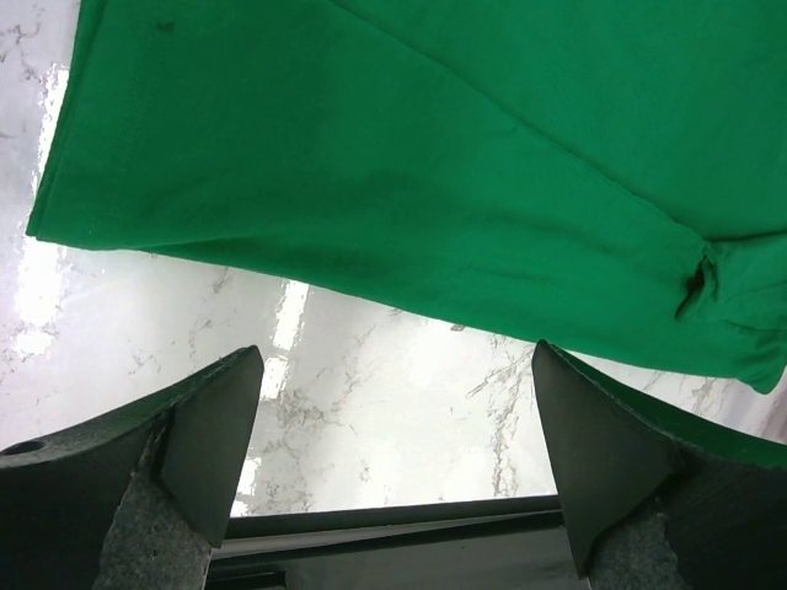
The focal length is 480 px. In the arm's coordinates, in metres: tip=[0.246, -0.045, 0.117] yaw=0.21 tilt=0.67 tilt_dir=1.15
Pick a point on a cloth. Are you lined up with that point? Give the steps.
Cloth: at (558, 171)
Where the gripper would land if lowered straight down: (308, 270)
Gap right in the image: about 0.155 m
Gap up in the image: about 0.040 m
Image right, in the arm's axes = (cos(yaw), sin(yaw)) = (cos(0.21), sin(0.21)) = (0.978, 0.208)
Image up, in the arm's axes = (-sin(yaw), cos(yaw)) = (-0.208, 0.978)
Move = gap right * image right + gap up * image up = 0.155 * (0.978, 0.208) + 0.040 * (-0.208, 0.978) = (0.143, 0.071) m
New position = tip + move = (0.246, -0.045) + (0.143, 0.071) = (0.389, 0.026) m
Distance to move = sqrt(0.143^2 + 0.071^2) = 0.160 m
Lined up (within 0.02 m)? 0.160 >= 0.02, so no
